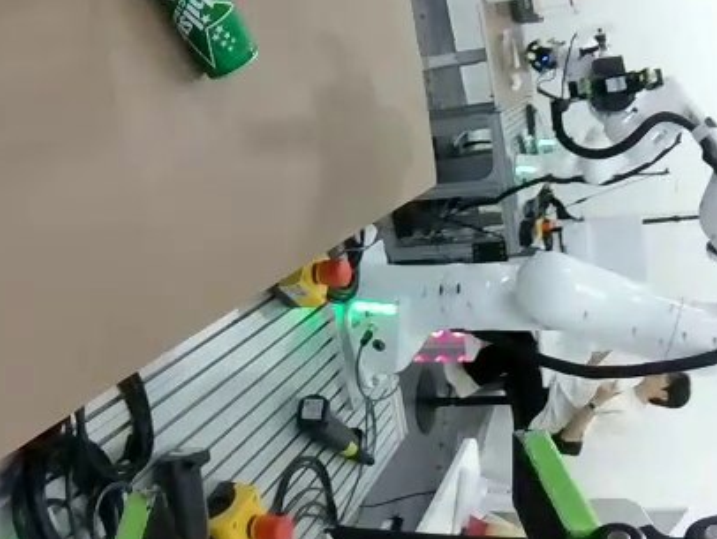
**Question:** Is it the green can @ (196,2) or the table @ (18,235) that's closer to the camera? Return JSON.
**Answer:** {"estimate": "table"}

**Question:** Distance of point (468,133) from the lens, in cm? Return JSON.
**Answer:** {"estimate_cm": 290.7}

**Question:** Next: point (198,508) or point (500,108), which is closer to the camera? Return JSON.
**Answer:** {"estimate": "point (198,508)"}

